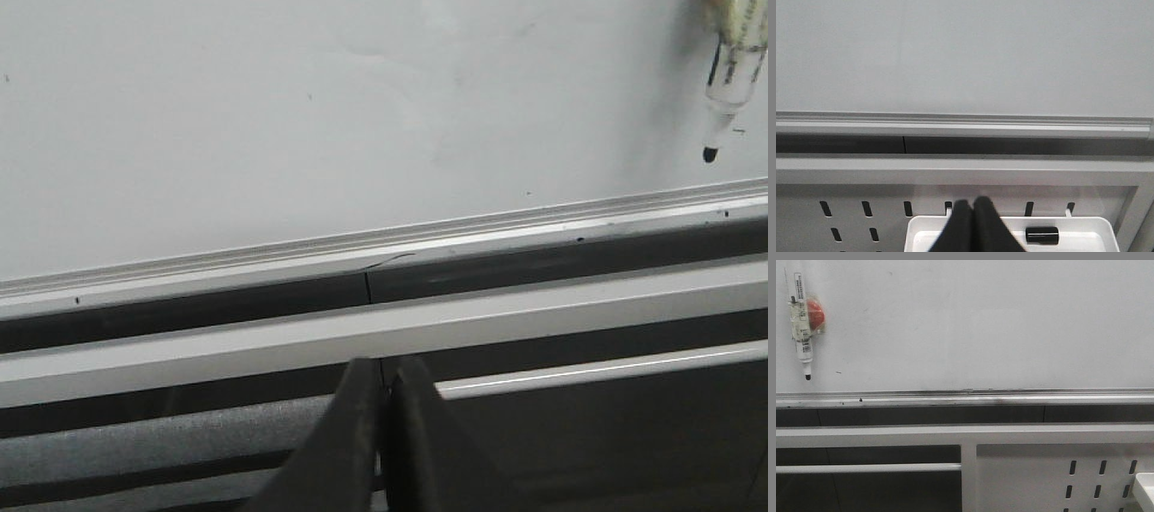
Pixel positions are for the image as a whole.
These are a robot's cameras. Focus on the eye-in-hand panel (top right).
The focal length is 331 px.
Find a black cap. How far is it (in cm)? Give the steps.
Position in the image: (1042, 234)
Opposite edges: (1025, 235), (1058, 235)
Apparent span = 1058 − 1025 = 33 px
True span ≈ 3.3 cm
Distance from the camera = focal length × true span / apparent span = 331 × 3.3 / 33 = 33.1 cm
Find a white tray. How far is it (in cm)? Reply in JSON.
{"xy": [1094, 227], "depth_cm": 34.3}
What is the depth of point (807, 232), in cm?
36.6
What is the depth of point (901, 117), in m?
0.28
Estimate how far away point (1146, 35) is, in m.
0.25
